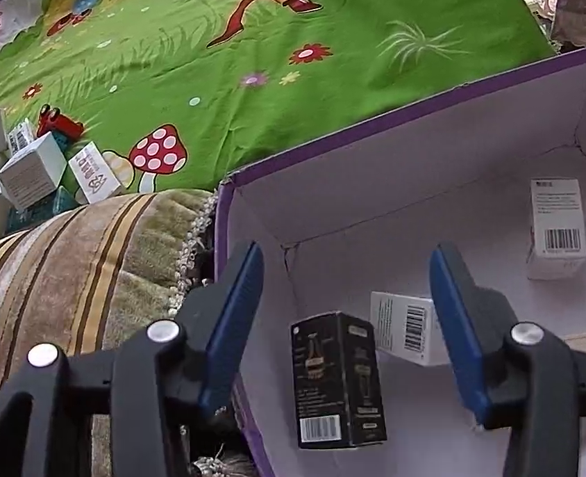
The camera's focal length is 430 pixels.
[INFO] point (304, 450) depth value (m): 0.245
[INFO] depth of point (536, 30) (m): 0.262
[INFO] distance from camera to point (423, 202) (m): 0.346
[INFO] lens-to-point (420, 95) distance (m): 0.270
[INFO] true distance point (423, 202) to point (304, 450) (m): 0.218
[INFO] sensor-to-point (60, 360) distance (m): 0.075
